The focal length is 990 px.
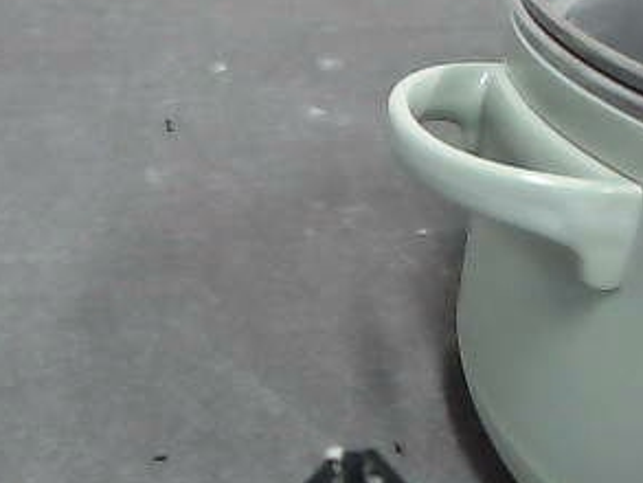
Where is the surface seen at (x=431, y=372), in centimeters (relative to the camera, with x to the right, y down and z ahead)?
(3.7, 4.5, 33.6)

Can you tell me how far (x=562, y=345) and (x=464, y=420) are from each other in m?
0.097

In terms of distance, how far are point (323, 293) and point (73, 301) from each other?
93mm

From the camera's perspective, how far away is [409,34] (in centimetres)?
62.8

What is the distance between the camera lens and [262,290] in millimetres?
379

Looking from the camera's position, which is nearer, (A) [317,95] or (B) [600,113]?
(B) [600,113]

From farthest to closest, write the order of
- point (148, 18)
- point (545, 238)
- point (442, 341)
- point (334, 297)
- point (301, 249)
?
point (148, 18)
point (301, 249)
point (334, 297)
point (442, 341)
point (545, 238)

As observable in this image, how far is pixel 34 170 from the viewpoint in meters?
0.467

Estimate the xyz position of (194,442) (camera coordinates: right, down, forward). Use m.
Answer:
(-0.039, 0.062, 0.307)

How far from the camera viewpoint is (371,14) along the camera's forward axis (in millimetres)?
662

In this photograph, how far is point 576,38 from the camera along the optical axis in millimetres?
215

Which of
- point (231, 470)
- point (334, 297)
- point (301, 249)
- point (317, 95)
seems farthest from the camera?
point (317, 95)

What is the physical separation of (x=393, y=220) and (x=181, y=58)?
0.726 ft

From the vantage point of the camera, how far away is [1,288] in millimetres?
380

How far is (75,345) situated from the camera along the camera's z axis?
13.77 inches

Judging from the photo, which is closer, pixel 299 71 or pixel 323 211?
pixel 323 211

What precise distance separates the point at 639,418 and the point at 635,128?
0.062 m

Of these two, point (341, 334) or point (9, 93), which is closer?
point (341, 334)

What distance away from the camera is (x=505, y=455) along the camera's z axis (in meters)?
0.263

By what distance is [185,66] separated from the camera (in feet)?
1.899

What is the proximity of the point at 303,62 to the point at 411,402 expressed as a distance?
31.0 cm

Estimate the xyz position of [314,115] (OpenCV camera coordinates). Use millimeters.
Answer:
(-3, -65, 520)

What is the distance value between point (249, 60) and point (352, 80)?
0.067 meters
